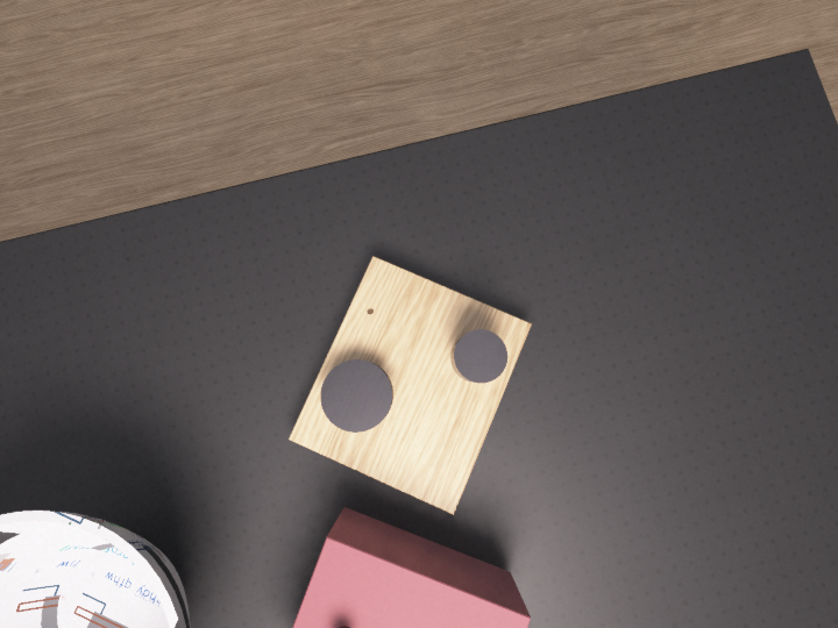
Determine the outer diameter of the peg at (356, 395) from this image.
about 40 millimetres

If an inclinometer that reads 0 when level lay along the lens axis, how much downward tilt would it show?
about 83°

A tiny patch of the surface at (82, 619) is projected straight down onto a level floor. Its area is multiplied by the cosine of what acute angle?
about 0°

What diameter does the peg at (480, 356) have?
about 28 millimetres

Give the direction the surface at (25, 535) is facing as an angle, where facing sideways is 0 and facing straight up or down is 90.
about 26°

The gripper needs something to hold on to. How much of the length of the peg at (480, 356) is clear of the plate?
about 29 millimetres

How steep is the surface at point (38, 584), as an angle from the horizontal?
about 59°

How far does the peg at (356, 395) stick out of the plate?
about 11 millimetres

